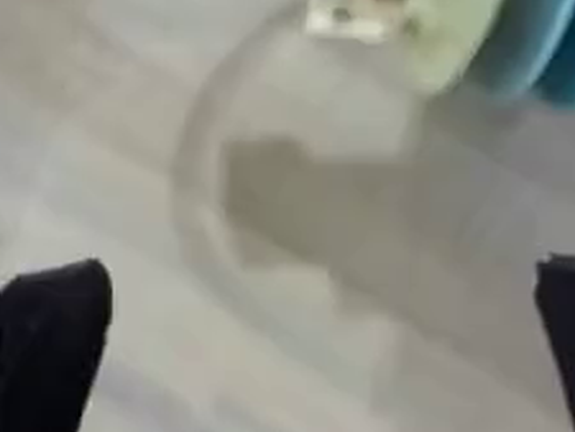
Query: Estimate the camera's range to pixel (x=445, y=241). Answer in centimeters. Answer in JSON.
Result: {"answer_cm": 43.7}
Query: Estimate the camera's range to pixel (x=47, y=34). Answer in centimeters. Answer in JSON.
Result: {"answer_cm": 42.3}
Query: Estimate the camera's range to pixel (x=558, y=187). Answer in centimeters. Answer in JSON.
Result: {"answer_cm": 43.0}
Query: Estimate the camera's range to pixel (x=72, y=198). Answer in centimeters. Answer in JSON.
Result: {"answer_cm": 43.7}
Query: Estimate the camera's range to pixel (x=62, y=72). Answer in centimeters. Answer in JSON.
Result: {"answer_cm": 42.6}
